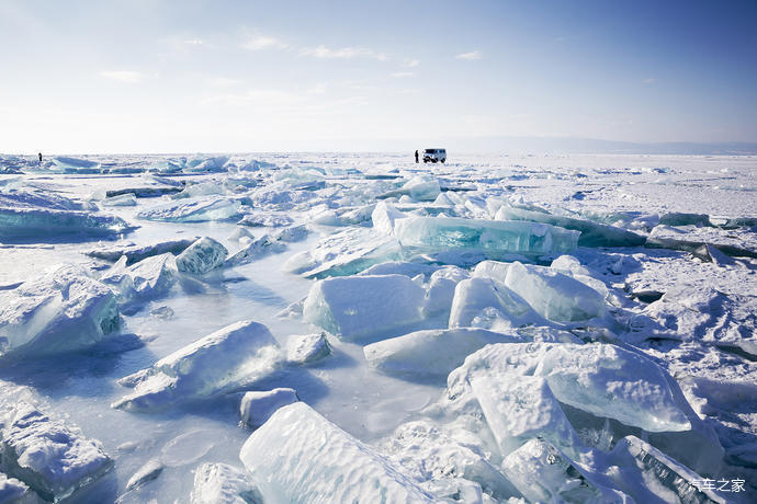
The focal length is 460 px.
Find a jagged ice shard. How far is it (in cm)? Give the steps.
Location: (205, 367)
Edges: (113, 404), (275, 341)
Apparent size = sqrt((275 - 113)**2 + (404 - 341)**2) = 174 px
True size ~ 113.2 cm
Depth = focal length * true size / apparent size = 460 * 113.2 / 174 = 299.3 cm
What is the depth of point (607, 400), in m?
2.578
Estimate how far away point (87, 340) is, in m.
3.520
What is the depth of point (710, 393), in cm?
292.0
